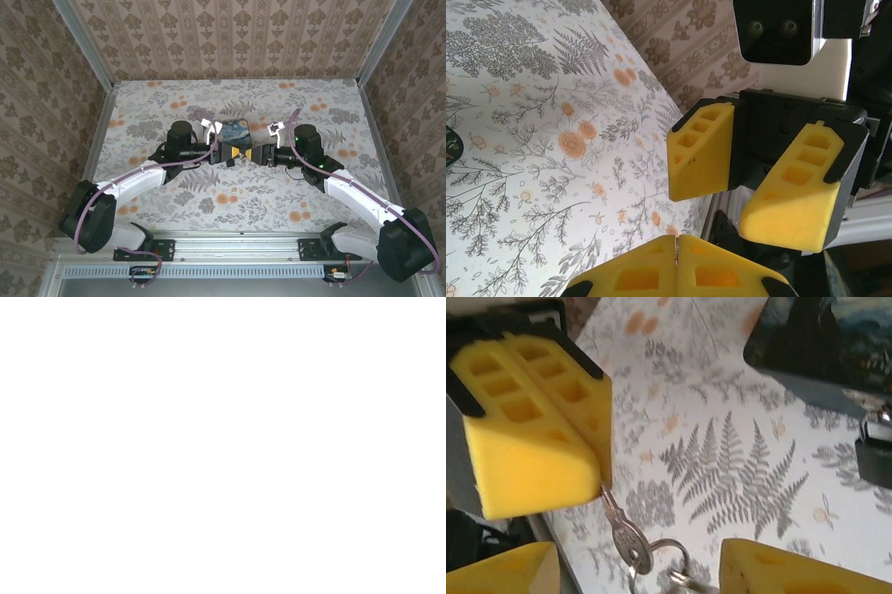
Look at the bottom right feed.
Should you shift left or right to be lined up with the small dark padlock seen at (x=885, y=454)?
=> right
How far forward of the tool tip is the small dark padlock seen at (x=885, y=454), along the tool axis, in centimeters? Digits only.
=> 12.5
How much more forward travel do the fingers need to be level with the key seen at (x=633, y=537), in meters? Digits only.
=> 0.019
